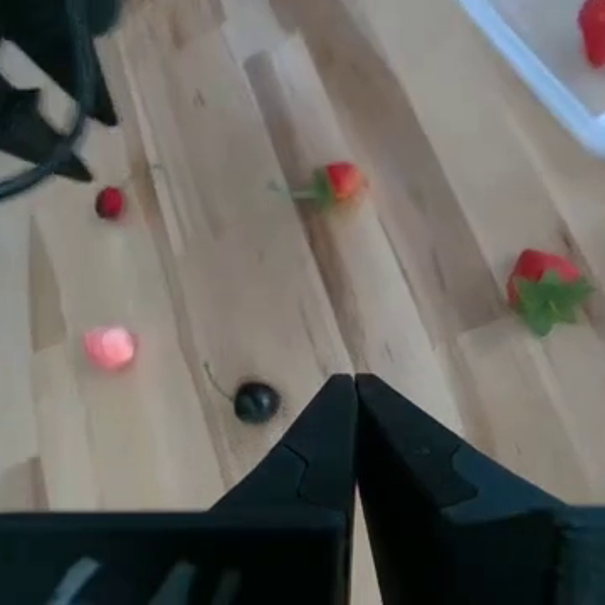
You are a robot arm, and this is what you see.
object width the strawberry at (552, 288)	3.3 cm.
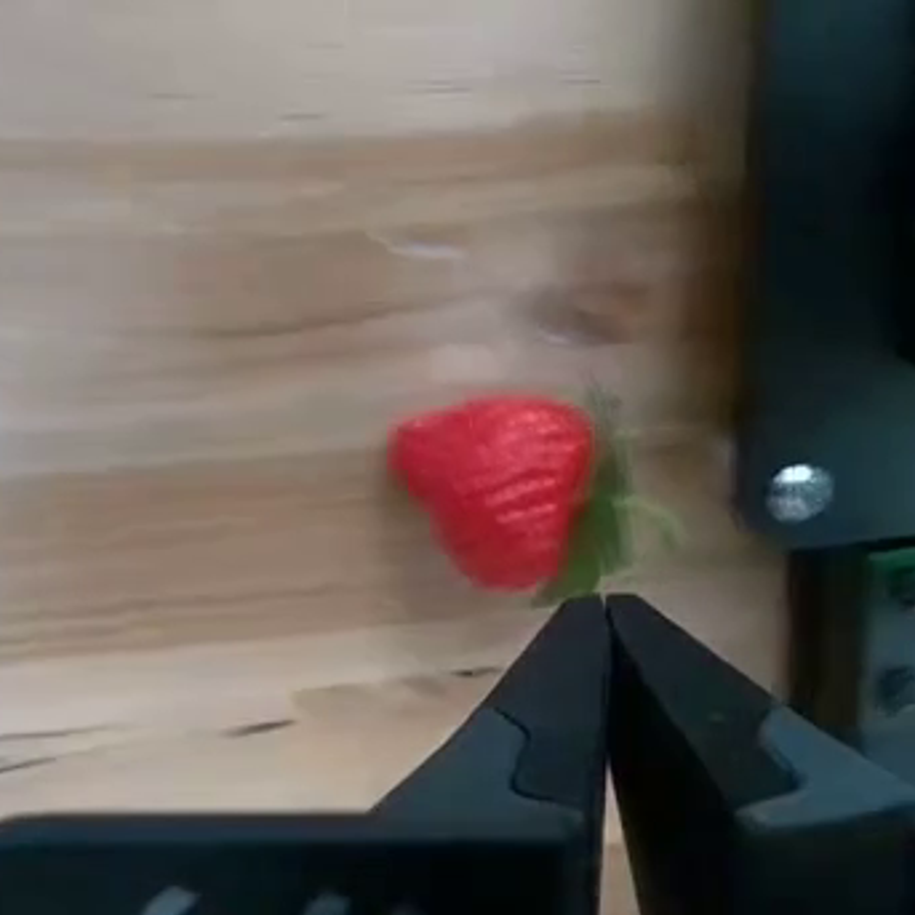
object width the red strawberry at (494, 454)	2.9 cm.
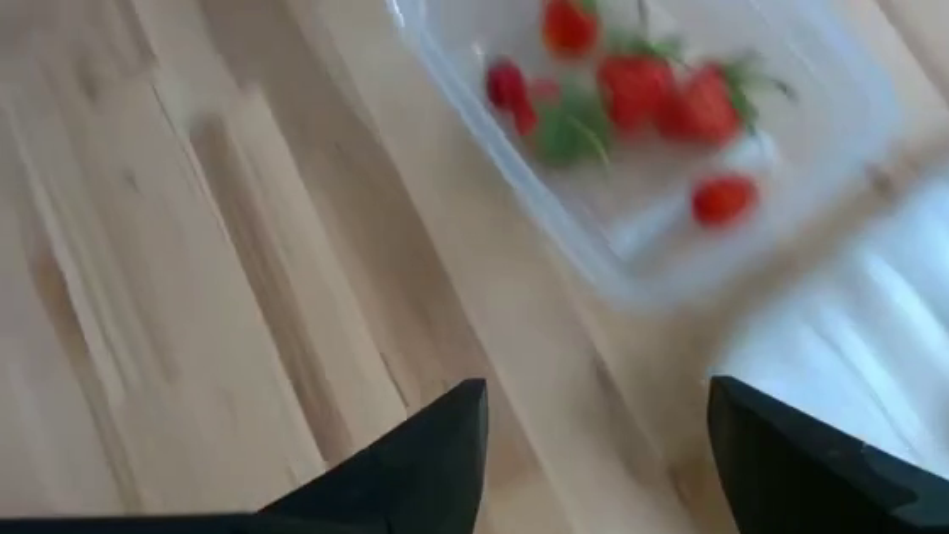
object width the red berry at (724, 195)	2.8 cm.
